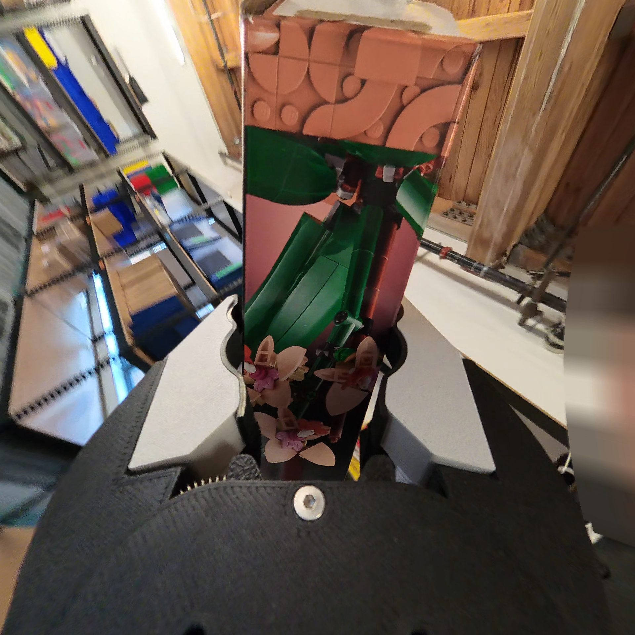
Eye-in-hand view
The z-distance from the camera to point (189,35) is 3.7 m.
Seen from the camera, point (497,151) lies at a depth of 1.5 m.
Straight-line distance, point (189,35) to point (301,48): 5.6 m.
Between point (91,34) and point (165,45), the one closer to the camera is point (91,34).
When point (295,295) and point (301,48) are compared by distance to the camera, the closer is point (301,48).
